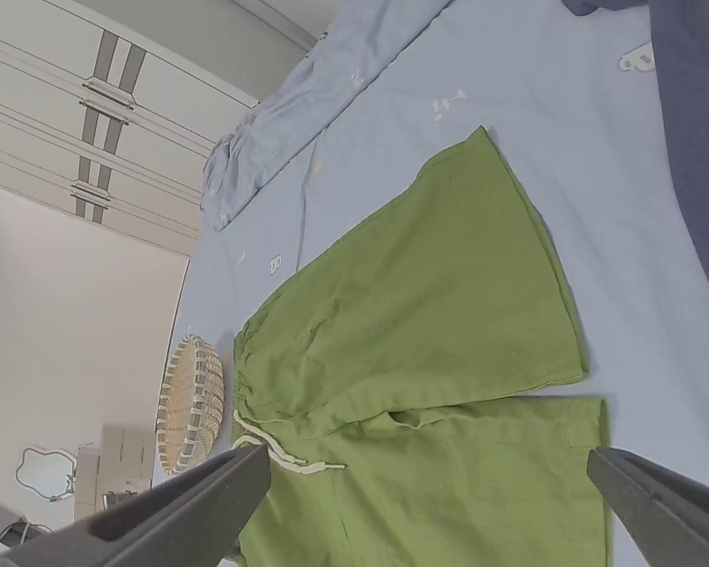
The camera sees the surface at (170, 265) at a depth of 250 cm.
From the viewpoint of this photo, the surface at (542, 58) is 29 cm away.
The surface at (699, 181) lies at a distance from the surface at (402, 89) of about 43 cm.
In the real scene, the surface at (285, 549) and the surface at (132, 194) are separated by 204 cm, point to point.
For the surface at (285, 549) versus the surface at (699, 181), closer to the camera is the surface at (699, 181).
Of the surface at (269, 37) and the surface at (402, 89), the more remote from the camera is the surface at (269, 37).
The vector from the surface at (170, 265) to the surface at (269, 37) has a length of 174 cm.
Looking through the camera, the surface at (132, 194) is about 183 cm away.
